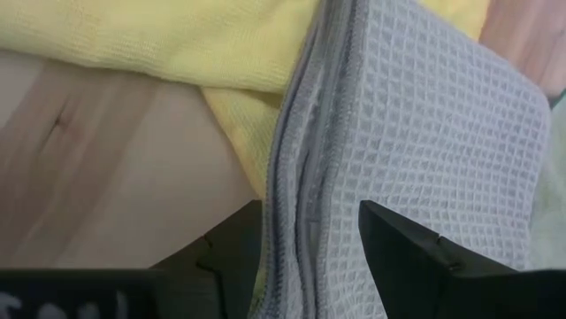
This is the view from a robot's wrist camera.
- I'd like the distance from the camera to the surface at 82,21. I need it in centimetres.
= 10.8
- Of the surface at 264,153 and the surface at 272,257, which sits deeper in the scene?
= surface at 264,153
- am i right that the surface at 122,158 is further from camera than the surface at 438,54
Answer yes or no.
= No.
